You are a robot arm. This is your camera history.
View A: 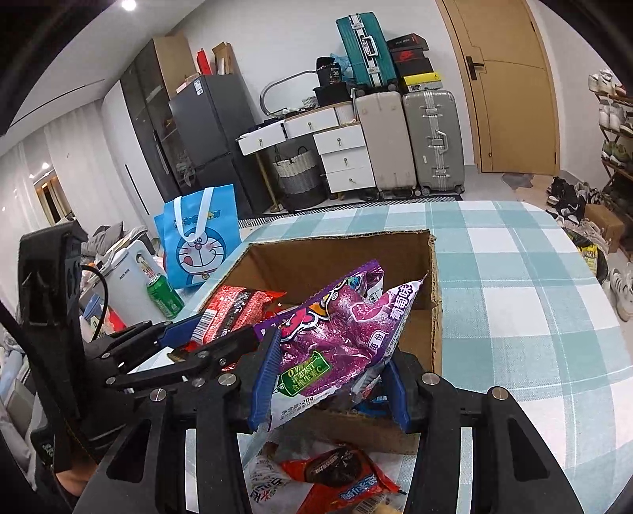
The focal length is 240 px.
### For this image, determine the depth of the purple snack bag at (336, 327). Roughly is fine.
11 centimeters.

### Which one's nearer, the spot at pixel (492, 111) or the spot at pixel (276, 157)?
The spot at pixel (492, 111).

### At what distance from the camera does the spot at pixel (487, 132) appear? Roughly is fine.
166 centimeters.

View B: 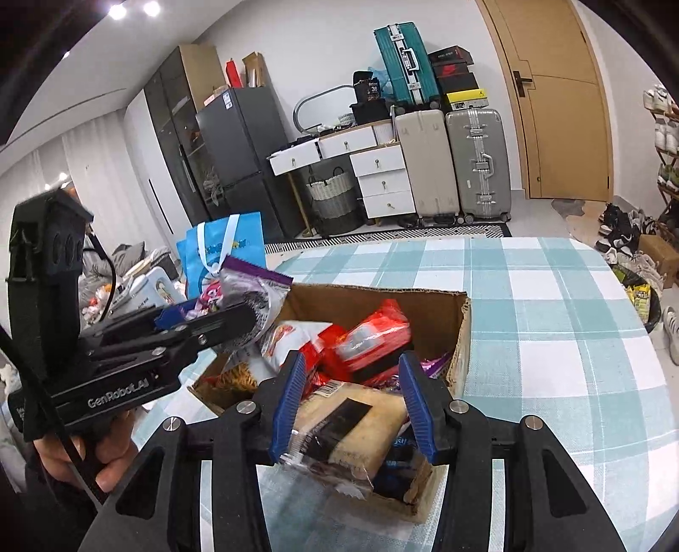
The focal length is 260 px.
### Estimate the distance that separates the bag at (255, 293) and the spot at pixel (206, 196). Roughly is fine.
323 centimeters.

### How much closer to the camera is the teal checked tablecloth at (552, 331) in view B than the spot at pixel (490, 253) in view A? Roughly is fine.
7 centimeters.

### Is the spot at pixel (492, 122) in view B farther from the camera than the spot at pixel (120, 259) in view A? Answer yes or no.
Yes.

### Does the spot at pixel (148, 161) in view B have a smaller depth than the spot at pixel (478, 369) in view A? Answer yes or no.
No.

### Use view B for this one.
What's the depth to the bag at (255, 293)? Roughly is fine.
19 centimeters.

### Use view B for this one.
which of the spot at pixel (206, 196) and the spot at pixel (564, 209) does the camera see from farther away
The spot at pixel (206, 196).

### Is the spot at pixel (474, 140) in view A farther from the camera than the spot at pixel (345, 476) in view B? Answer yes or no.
Yes.

